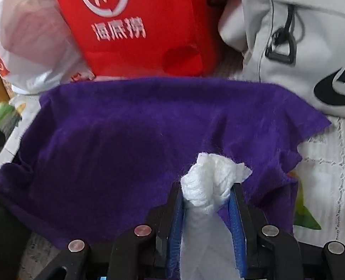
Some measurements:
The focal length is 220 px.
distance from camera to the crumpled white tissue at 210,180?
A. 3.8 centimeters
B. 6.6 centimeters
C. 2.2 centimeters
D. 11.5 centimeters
D
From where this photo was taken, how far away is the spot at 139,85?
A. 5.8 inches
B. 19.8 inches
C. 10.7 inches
C
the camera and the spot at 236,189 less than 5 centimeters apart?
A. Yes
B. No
B
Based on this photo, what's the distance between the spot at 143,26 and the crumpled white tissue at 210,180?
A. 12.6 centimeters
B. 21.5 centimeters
B
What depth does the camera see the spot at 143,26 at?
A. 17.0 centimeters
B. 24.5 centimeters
B
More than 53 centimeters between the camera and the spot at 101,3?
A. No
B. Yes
A
